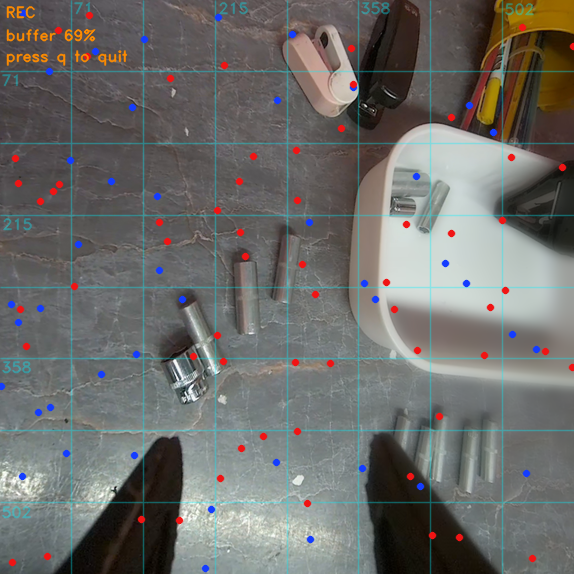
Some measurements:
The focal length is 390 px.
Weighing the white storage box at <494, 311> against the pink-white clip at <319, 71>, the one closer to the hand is the pink-white clip.
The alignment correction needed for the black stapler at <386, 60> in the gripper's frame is 9 cm right and 7 cm up.
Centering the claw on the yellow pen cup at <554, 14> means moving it 23 cm right and 10 cm up.
